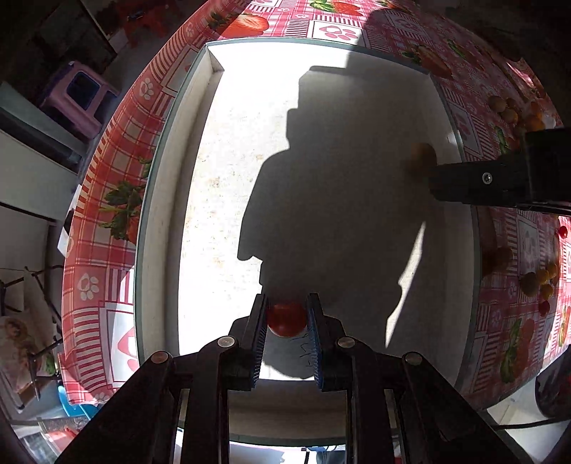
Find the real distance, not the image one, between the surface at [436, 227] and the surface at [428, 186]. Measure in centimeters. 3.3 centimeters
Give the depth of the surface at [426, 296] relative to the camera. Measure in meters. 0.132 meters
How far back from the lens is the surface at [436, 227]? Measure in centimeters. 13.8 centimeters
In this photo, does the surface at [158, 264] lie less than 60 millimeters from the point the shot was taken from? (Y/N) N
